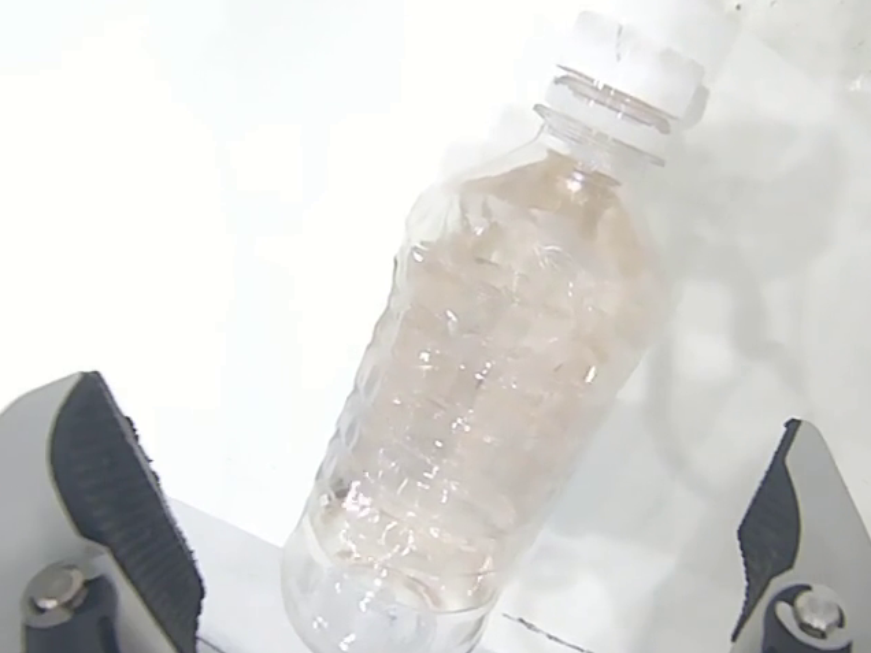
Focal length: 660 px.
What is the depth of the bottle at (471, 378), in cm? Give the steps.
Actual size ≈ 17.3 cm
Opposite edges: (313, 649), (663, 50)
Size in the image = √((663 − 313)² + (649 − 50)²) = 694 px
Distance from the camera = focal length × actual size ÷ size in the image = 660 × 17.3 ÷ 694 = 16.5 cm
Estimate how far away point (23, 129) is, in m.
0.210
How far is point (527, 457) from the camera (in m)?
0.168
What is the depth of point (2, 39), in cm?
19.9
